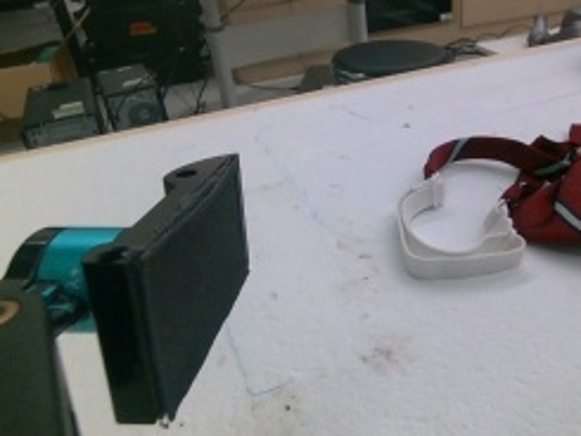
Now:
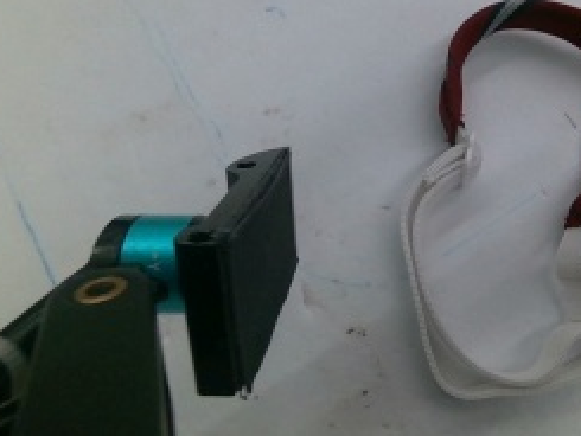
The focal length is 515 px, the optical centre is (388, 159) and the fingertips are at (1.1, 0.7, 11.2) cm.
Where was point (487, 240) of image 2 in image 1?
[447, 224]
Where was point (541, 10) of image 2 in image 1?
[479, 143]
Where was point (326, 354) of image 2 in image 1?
[345, 264]
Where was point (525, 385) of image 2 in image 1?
[458, 253]
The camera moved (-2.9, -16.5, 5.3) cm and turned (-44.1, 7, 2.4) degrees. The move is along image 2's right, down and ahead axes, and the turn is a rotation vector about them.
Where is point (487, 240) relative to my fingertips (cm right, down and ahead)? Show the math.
In image 1: (447, 224)
Lens distortion: small
Without the rotation = (447, 224) rotated by (44.1, -7, -2.4) degrees = (380, -229)
Shift in y = -229 - 240 = -469 px
Pixels from centre = -229 - 159 = -388 px
Depth = (focal length * move down - pixels from centre * move ahead) / shift = (515 * (-16.5) - (-388) * 5.3) / (-469) = (-8497.5 - (-2056.4)) / (-469) = -6441.1 / (-469) = 13.7 cm
Right of the camera = (x - centre x) * depth / focal length = (487 - 388) * 13.7 / 515 = 2.6 cm
Down from the camera = (y - centre y) * depth / focal length = (240 - 159) * 13.7 / 515 = 2.2 cm
Offset = (right, down, depth) - fingertips = (2.6, 2.2, 13.7) - (1.1, 0.7, 11.2) = (1.5, 1.5, 2.5) cm
Is that point where the fingertips would close? no
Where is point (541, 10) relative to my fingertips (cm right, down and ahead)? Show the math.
In image 1: (479, 143)
Lens distortion: small
Without the rotation = (479, 143) rotated by (44.1, -7, -2.4) degrees = (424, -372)
Shift in y = -372 - 10 = -382 px
Pixels from centre = -372 - 159 = -531 px
Depth = (focal length * move down - pixels from centre * move ahead) / shift = (515 * (-16.5) - (-531) * 5.3) / (-382) = (-8497.5 - (-2814.3)) / (-382) = -5683.2 / (-382) = 14.9 cm
Right of the camera = (x - centre x) * depth / focal length = (541 - 388) * 14.9 / 515 = 4.4 cm
Down from the camera = (y - centre y) * depth / focal length = (10 - 159) * 14.9 / 515 = -4.3 cm
Offset = (right, down, depth) - fingertips = (4.4, -4.3, 14.9) - (1.1, 0.7, 11.2) = (3.3, -5.0, 3.7) cm
Is that point where the fingertips would close? no
